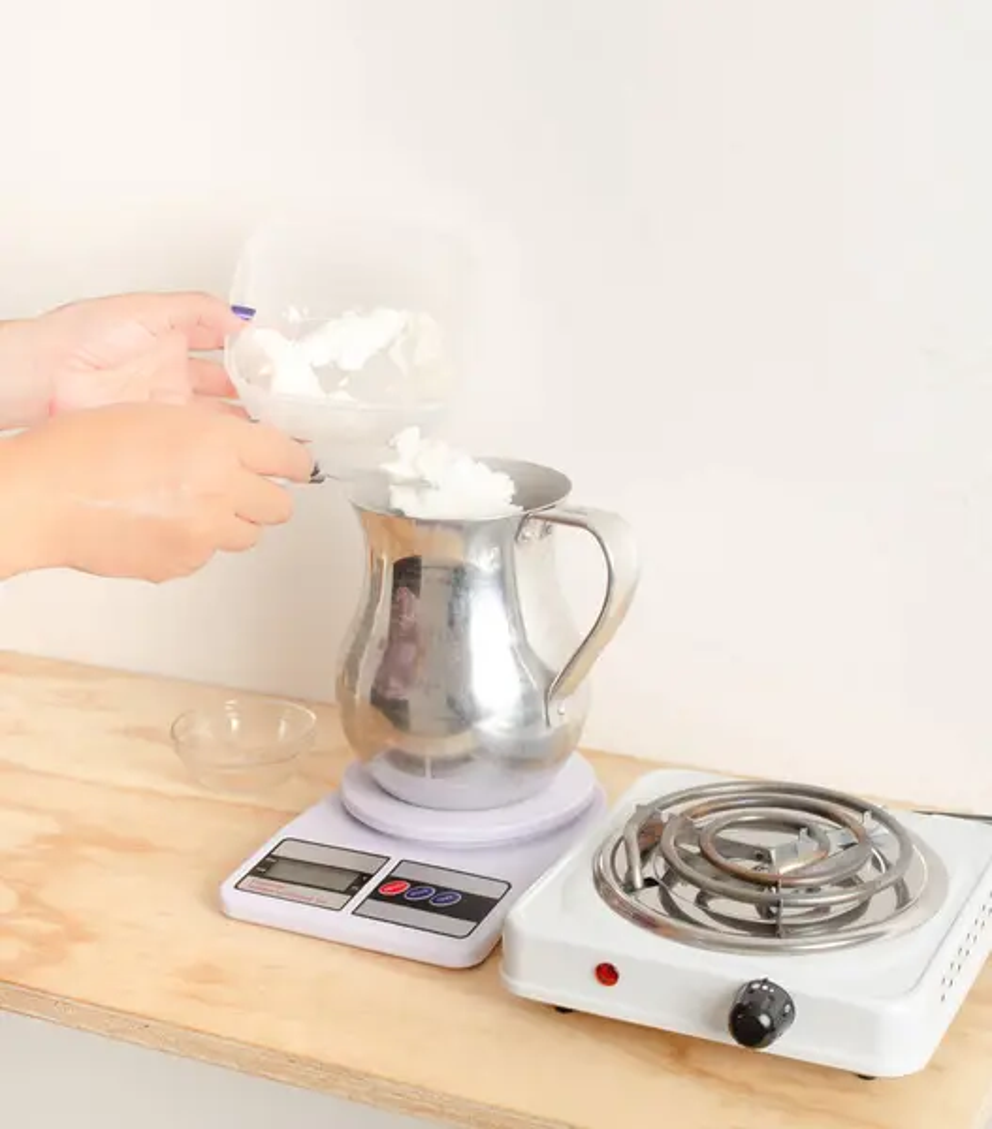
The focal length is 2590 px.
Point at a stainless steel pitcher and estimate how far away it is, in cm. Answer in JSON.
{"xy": [473, 644], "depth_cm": 146.1}
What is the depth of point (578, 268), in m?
1.586
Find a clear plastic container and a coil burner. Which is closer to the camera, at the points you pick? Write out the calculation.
Clear plastic container: at (347, 333), depth ≈ 154.0 cm
Coil burner: at (770, 868), depth ≈ 134.6 cm
Compare the depths: 134.6 < 154.0
Answer: coil burner
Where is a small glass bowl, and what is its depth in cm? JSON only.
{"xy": [243, 744], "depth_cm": 164.9}
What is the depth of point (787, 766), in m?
1.618
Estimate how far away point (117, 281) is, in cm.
173.3
